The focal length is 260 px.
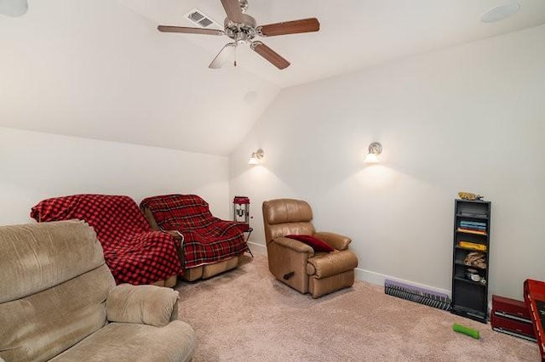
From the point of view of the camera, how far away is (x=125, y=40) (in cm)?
249

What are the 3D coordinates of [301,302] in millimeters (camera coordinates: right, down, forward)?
(315, 1309, 2764)

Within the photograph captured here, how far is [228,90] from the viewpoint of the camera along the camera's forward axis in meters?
3.73

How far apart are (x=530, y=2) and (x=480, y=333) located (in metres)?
2.80

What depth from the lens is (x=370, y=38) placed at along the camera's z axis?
8.79ft

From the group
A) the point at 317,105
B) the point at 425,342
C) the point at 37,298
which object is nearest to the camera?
the point at 37,298

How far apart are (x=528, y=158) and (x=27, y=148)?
509 cm

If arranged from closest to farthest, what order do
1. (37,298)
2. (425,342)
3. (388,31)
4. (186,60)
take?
(37,298) → (425,342) → (388,31) → (186,60)

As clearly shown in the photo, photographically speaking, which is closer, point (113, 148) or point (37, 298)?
point (37, 298)

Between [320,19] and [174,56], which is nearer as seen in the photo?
[320,19]

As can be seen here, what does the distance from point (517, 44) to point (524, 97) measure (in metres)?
0.52

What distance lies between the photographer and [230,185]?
5148 mm

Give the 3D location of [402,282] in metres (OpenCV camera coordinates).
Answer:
(1.57, 1.23, 3.12)

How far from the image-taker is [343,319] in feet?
8.05

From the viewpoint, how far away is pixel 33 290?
1449 millimetres

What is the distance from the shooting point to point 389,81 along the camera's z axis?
324 cm

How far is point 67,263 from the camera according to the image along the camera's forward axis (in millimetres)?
1619

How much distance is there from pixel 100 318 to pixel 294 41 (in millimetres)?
2939

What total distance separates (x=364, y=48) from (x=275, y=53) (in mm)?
1275

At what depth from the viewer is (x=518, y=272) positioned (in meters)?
2.49

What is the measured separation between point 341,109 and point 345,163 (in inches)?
30.4

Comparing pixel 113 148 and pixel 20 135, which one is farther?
pixel 113 148

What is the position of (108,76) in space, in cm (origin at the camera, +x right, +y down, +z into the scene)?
(-172, -110, 271)
